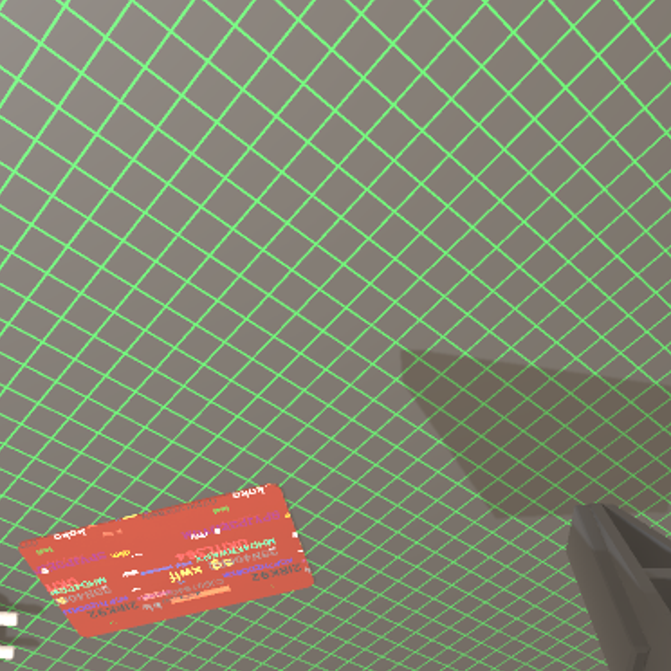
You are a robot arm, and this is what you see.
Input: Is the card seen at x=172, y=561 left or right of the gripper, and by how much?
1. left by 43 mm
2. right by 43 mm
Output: 1
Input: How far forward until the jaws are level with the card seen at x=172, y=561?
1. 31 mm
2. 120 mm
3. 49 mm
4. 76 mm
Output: 2
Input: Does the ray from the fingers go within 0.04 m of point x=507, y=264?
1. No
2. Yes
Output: 1
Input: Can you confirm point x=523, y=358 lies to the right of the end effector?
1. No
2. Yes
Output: 2
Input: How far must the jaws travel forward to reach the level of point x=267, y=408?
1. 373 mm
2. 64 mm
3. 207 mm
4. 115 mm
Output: 4
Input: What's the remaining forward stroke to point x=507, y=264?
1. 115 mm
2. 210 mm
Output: 1
